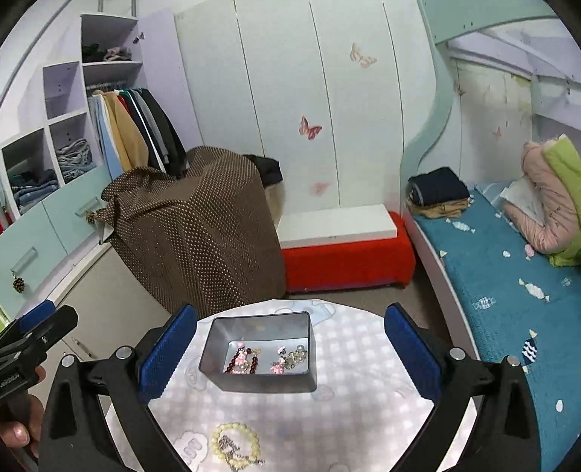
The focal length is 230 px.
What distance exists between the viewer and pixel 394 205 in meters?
1.319

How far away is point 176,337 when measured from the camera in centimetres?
8.2

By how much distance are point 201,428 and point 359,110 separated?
1.344 m

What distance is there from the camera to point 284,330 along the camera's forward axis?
0.315m

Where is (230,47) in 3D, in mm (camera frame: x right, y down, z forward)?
(-322, -1027, 922)

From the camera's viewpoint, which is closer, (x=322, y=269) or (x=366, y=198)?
(x=322, y=269)

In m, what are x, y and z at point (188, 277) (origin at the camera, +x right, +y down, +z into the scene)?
(-0.365, 0.149, 0.765)

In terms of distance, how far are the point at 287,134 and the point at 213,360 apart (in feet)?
3.814

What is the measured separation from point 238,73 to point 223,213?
848 mm

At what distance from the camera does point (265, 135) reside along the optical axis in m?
1.199

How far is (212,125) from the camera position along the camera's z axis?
118.0 cm

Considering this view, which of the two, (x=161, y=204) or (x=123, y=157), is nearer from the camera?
(x=161, y=204)

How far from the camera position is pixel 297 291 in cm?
134.4

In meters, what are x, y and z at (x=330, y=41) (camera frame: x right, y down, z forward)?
(0.207, -0.996, 0.870)

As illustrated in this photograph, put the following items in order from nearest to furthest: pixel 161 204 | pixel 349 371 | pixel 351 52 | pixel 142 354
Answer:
pixel 142 354 < pixel 349 371 < pixel 161 204 < pixel 351 52

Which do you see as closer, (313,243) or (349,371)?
(349,371)

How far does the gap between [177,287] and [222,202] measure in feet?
1.274

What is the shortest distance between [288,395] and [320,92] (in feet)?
4.090

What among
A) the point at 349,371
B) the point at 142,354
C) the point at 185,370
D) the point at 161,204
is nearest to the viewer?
the point at 142,354

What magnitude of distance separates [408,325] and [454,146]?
4.736 ft

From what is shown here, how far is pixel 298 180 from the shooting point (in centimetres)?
132.2

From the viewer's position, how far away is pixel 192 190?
0.676 meters

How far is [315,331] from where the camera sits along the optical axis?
0.345m
